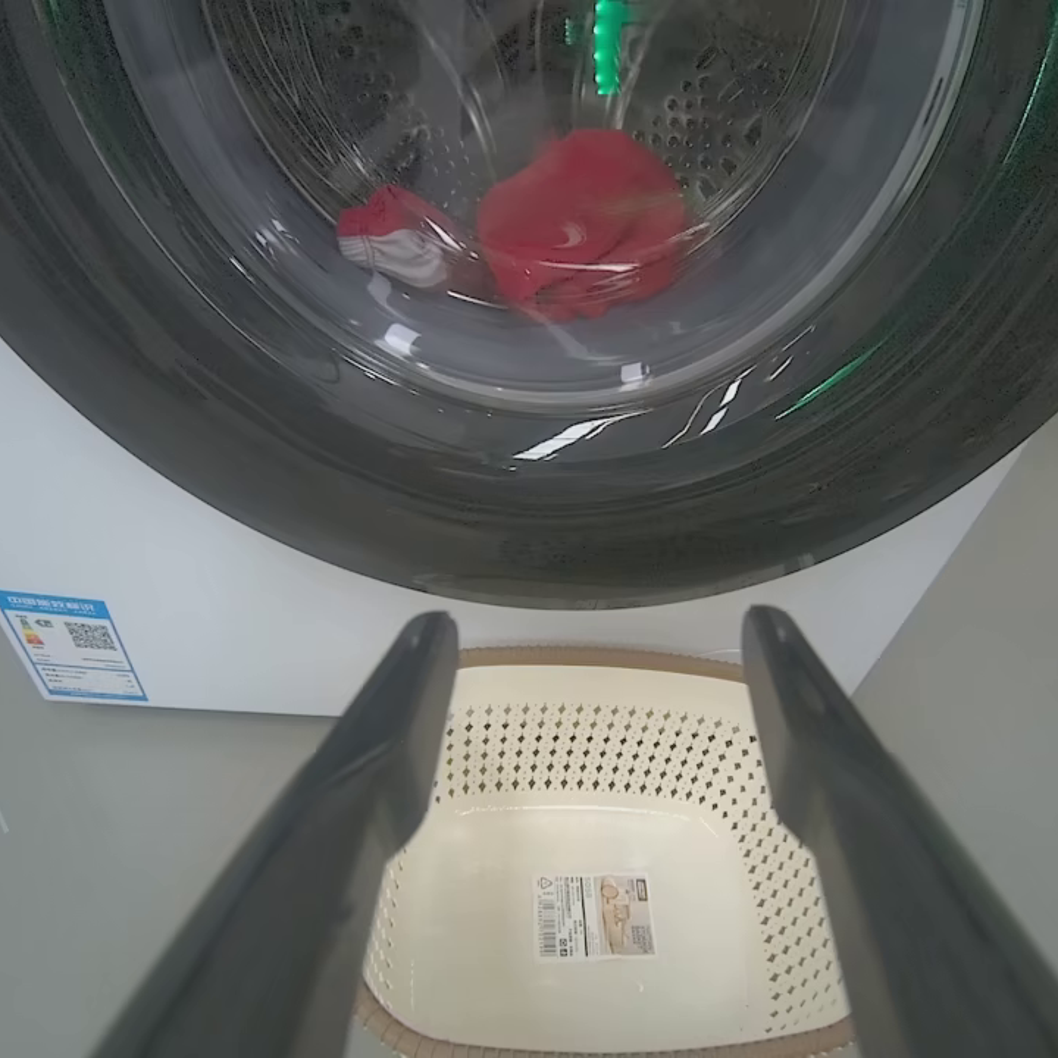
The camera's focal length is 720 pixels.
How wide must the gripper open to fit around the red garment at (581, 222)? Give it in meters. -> Somewhere near 0.111 meters.
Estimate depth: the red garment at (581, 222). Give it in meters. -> It's about 0.387 meters away.
